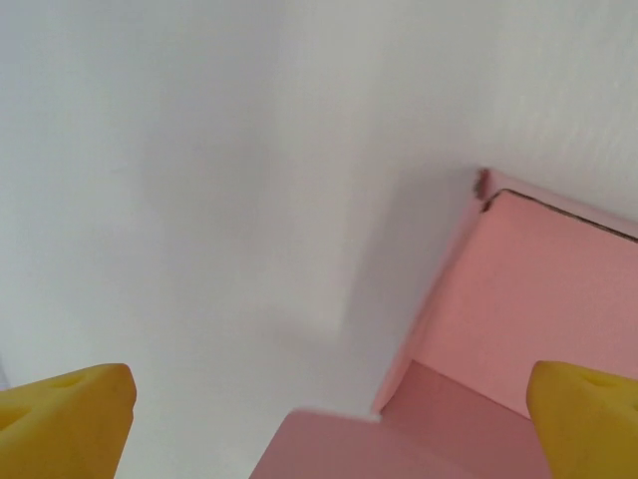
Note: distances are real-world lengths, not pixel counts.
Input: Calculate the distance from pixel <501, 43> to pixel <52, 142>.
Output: About 26.1 centimetres
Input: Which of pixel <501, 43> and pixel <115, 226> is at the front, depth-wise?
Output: Pixel <501, 43>
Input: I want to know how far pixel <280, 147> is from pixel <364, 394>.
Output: About 14.2 centimetres
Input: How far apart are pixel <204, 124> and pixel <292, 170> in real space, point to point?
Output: About 5.2 centimetres
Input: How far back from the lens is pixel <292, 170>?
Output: About 18.2 centimetres
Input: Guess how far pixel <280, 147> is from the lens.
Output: About 18.0 centimetres
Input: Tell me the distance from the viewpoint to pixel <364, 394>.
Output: About 21.9 centimetres
